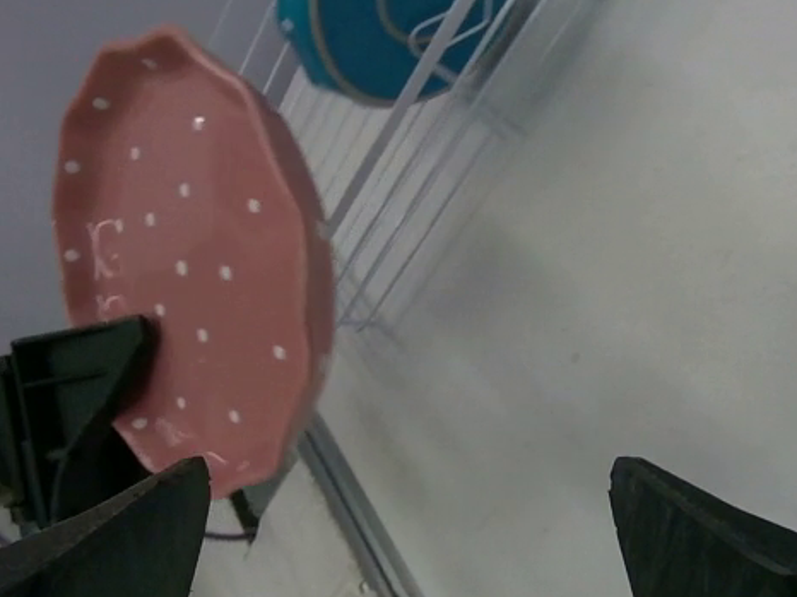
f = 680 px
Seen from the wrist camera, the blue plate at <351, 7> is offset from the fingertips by 3 cm left.
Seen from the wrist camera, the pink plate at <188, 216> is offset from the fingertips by 9 cm left.
